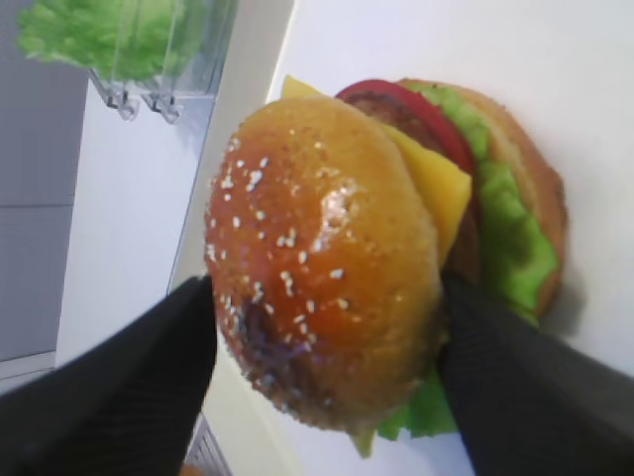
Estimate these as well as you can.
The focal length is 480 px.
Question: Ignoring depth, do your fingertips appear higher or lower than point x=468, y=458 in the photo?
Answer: Higher.

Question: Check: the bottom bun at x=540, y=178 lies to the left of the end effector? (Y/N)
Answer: N.

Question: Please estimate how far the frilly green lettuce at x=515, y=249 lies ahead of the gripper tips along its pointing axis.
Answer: 1.3 centimeters.

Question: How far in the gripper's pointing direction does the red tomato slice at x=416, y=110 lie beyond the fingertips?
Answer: 2.7 centimeters.

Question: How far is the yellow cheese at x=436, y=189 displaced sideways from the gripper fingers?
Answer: Right 2.5 centimeters.

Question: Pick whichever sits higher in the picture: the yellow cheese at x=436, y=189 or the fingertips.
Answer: The yellow cheese at x=436, y=189.

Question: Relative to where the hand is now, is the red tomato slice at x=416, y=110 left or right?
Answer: Right.

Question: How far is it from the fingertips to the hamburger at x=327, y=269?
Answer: 3.5 centimeters.

